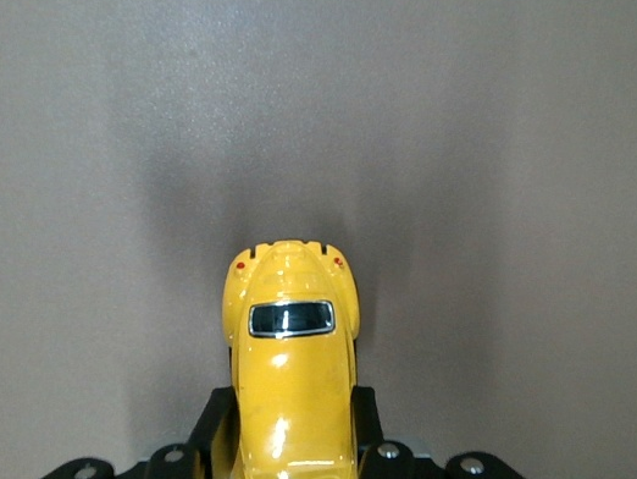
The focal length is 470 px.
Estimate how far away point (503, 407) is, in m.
0.20
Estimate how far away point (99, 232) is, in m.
0.17
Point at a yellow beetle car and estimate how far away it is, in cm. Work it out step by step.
Location: (291, 309)
Edges: (233, 384), (353, 384)
Size in the image = 353 − 233 = 120 px
True size ≈ 3.8 cm
Depth = focal length × true size ÷ size in the image = 470 × 3.8 ÷ 120 = 14.9 cm
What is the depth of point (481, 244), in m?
0.19
